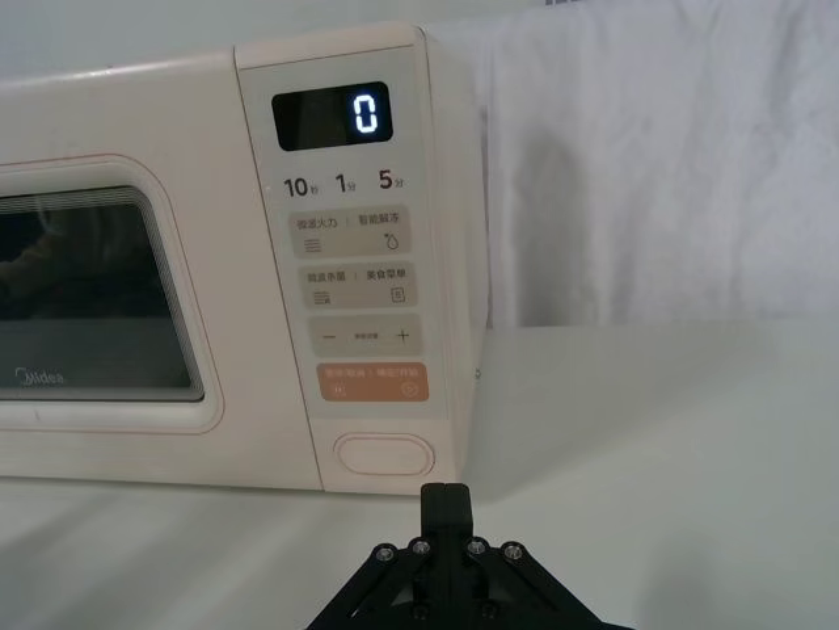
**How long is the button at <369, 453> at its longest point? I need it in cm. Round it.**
6 cm.

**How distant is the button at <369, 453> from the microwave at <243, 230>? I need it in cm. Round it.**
14 cm.

